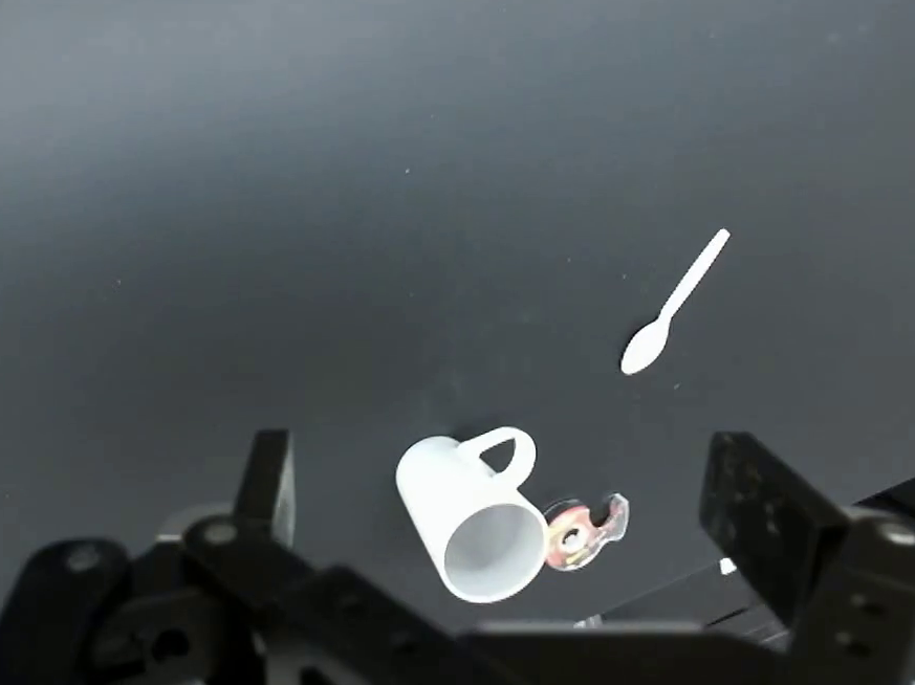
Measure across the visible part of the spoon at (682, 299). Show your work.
Real size ≈ 12.7 cm
Endpoints: (624, 373), (716, 258)
Size in pixels = sqrt((716 - 624)^2 + (373 - 258)^2) = 147 px
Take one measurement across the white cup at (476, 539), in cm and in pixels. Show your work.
Real size ≈ 12.8 cm
Endpoints: (462, 442), (486, 603)
Size in pixels = sqrt((486 - 462)^2 + (603 - 442)^2) = 163 px
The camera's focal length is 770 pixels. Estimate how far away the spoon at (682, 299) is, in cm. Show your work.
Depth = focal length * real size / size in pixels = 770 * 12.7 / 147 = 66.5 cm
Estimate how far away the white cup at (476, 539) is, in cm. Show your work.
Depth = focal length * real size / size in pixels = 770 * 12.8 / 163 = 60.5 cm
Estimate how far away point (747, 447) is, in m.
0.15
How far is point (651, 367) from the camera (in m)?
0.69
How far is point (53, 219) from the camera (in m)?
0.53
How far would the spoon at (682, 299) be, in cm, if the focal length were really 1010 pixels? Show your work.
Depth = focal length * real size / size in pixels = 1010 * 12.7 / 147 = 87.3 cm
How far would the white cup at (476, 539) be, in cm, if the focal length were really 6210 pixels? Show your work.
Depth = focal length * real size / size in pixels = 6210 * 12.8 / 163 = 487.7 cm
